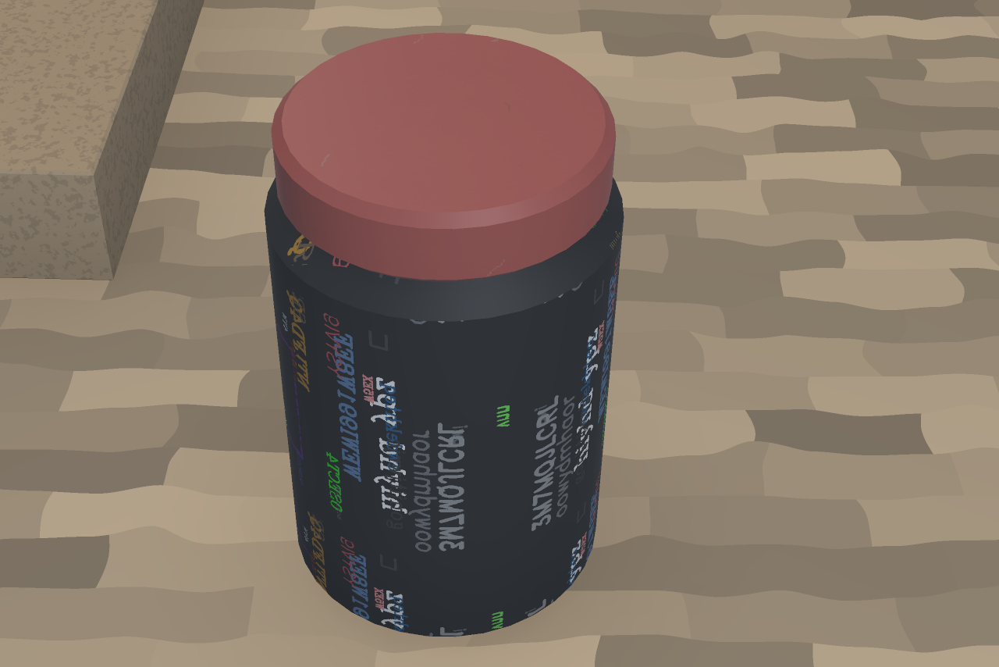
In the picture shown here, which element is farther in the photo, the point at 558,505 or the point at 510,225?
the point at 558,505

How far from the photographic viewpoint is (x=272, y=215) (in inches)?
11.18

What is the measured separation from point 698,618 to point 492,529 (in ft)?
0.198

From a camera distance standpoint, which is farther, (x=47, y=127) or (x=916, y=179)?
(x=916, y=179)

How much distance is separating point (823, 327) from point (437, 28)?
188 mm

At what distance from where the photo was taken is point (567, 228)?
0.872 feet

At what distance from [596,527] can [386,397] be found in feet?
0.306

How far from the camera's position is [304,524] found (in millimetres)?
326

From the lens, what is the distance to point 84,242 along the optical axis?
0.409 metres

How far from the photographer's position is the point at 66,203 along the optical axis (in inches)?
15.78

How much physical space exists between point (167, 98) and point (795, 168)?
0.645ft

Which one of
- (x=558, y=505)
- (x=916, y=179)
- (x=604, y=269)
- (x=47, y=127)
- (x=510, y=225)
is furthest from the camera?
(x=916, y=179)

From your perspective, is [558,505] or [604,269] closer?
[604,269]

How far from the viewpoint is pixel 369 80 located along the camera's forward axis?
285 millimetres

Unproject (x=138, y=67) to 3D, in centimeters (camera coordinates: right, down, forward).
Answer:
(-10.4, -7.7, 44.0)

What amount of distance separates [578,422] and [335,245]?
65 millimetres

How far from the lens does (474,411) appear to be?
0.280 meters

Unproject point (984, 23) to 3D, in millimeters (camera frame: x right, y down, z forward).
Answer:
(170, -109, 534)

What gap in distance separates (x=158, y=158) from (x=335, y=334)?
20.9cm

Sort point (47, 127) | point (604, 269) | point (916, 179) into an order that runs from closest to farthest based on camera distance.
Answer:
point (604, 269), point (47, 127), point (916, 179)

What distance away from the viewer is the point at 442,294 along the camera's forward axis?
0.869 ft

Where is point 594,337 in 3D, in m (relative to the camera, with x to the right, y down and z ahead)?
(0.018, 0.001, 0.288)

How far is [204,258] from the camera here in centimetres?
42.7
